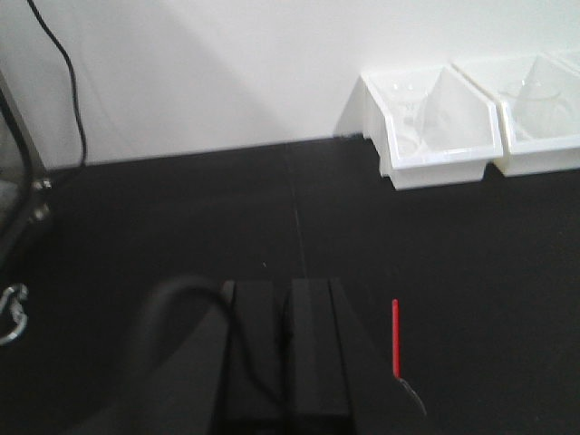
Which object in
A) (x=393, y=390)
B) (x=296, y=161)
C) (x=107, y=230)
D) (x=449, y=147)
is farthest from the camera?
(x=296, y=161)

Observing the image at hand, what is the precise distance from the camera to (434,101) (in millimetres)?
778

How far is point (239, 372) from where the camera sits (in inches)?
3.26

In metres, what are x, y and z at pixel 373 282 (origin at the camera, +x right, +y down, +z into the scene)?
(0.108, 0.098, 0.522)

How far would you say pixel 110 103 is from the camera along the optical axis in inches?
31.03

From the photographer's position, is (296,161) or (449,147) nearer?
(449,147)

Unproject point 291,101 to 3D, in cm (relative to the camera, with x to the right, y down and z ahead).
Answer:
(1.8, -17.4, 80.5)

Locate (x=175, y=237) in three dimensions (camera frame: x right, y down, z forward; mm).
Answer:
(-150, 57, 633)

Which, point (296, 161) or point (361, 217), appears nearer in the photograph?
point (361, 217)

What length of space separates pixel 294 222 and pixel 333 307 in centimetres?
53.3

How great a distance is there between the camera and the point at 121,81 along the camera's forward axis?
2.519 ft

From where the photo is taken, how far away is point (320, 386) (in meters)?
0.076

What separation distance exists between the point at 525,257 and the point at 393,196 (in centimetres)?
19.1

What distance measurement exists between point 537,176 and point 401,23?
0.322 m

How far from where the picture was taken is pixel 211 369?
78 mm

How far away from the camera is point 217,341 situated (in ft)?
0.286

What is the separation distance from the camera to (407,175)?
651 mm

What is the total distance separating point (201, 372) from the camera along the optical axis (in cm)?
7.7

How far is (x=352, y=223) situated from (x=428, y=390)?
252 millimetres

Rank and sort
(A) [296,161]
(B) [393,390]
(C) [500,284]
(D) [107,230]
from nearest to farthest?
(B) [393,390] < (C) [500,284] < (D) [107,230] < (A) [296,161]

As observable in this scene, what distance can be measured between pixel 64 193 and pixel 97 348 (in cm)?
37.4

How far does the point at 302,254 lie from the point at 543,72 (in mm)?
529
